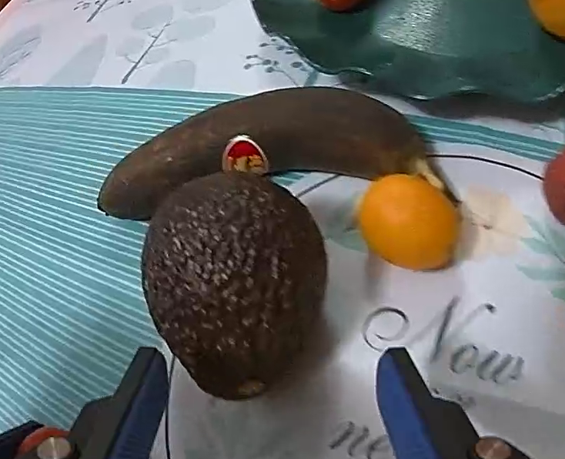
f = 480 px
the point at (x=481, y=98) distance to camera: 20 centimeters.
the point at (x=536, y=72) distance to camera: 19 centimeters.
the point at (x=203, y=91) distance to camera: 25 centimeters.
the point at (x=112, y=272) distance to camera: 21 centimeters.
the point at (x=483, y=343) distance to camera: 15 centimeters.
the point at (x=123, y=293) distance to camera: 20 centimeters.
